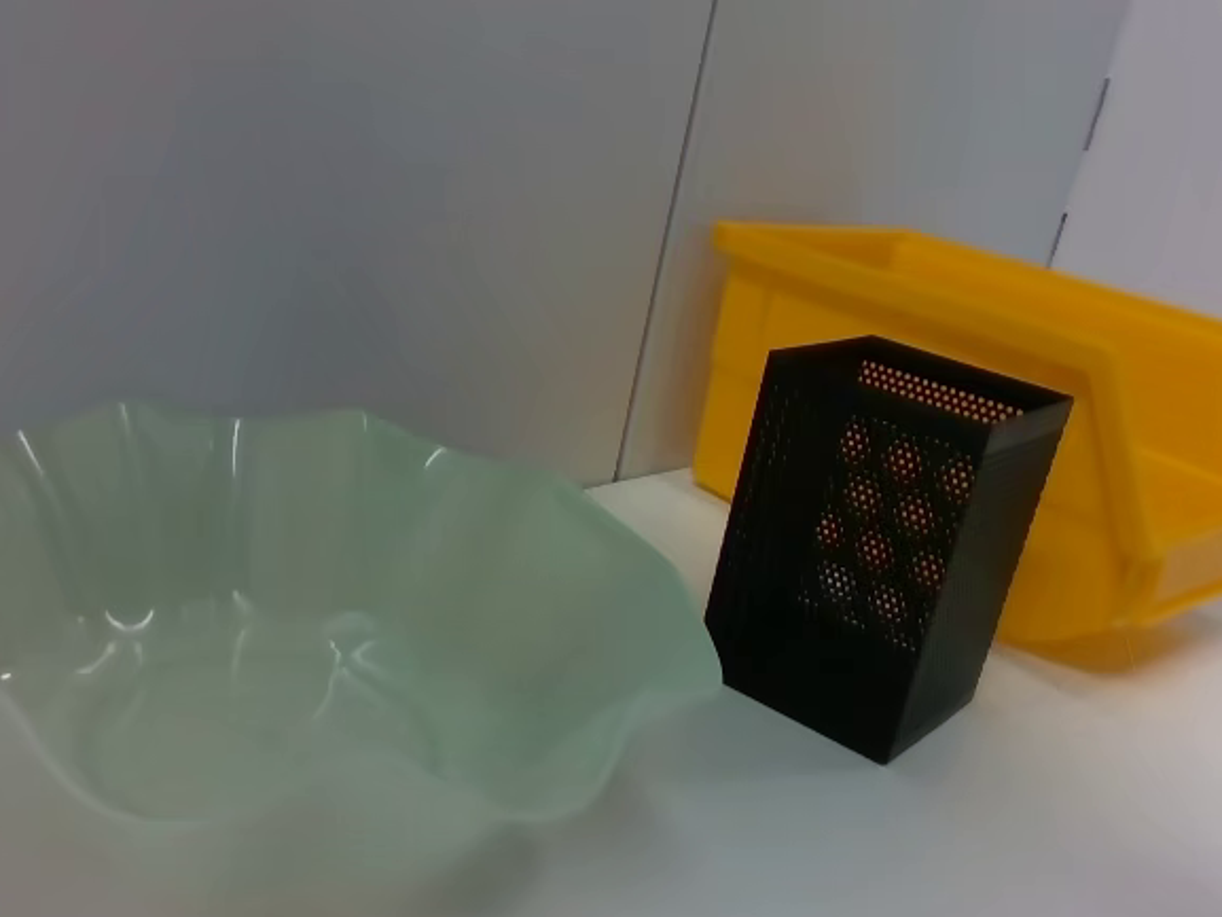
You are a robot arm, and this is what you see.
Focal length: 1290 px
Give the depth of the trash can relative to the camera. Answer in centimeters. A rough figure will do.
Approximately 48 centimeters
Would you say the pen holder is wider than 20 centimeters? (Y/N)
N
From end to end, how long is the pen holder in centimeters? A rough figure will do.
Approximately 13 centimeters
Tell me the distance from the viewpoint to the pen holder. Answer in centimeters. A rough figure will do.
Approximately 38 centimeters
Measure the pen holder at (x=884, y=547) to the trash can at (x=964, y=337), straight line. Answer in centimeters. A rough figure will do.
Approximately 13 centimeters
